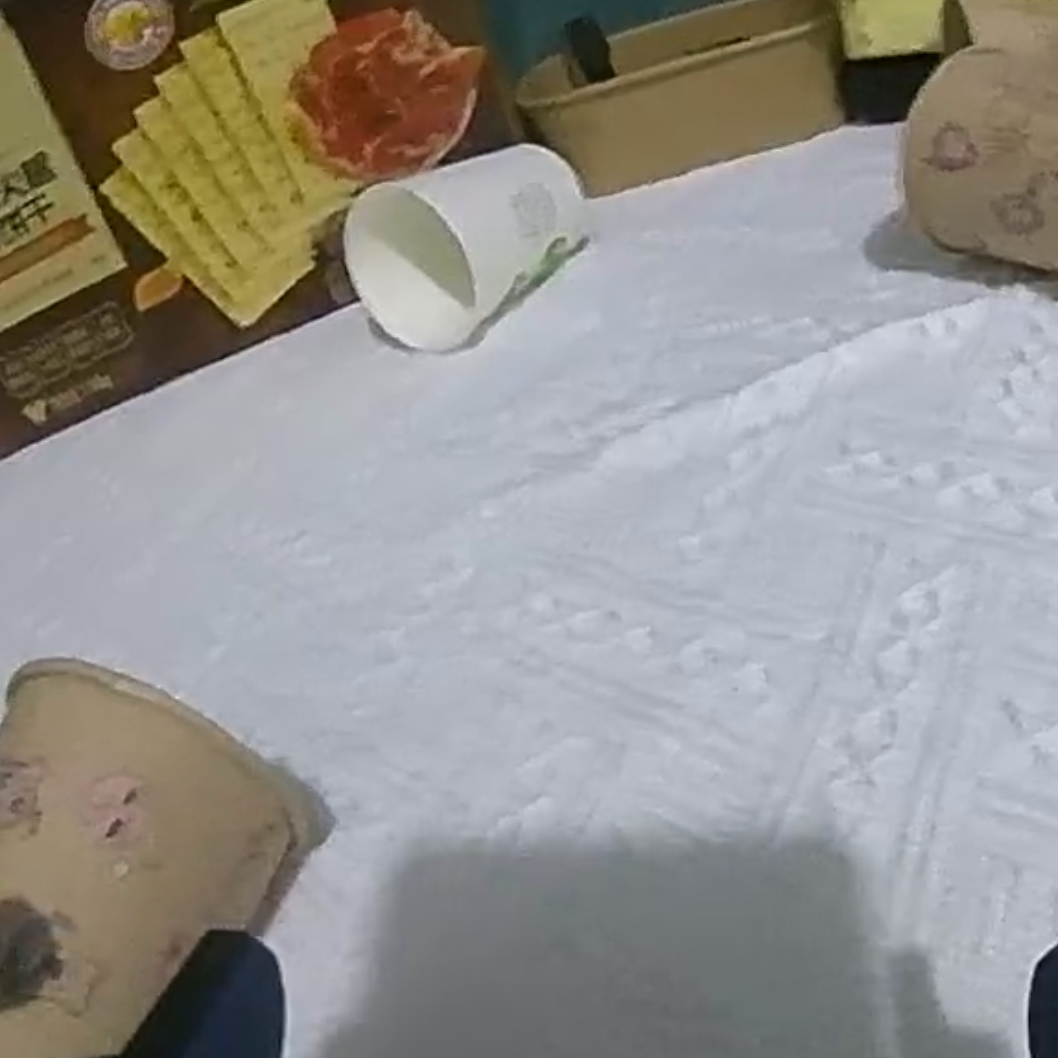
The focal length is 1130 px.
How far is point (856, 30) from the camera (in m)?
0.449
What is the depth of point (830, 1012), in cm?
18.2
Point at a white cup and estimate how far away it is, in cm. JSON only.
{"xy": [443, 247], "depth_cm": 42.1}
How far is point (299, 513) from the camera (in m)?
0.371
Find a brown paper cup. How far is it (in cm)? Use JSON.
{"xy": [126, 830], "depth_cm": 19.7}
